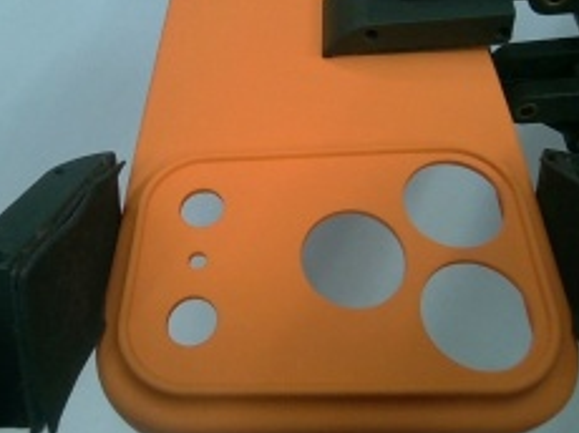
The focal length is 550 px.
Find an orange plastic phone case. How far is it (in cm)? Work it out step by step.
Position in the image: (295, 132)
Edge pixels: (133, 171), (524, 165)
Apparent size = sqrt((524 - 133)^2 + (171 - 165)^2) = 391 px
Physical size: about 6.9 cm
Depth = focal length * physical size / apparent size = 550 * 6.9 / 391 = 9.7 cm
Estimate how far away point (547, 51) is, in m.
0.138
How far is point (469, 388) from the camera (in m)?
0.076
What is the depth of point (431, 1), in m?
0.103
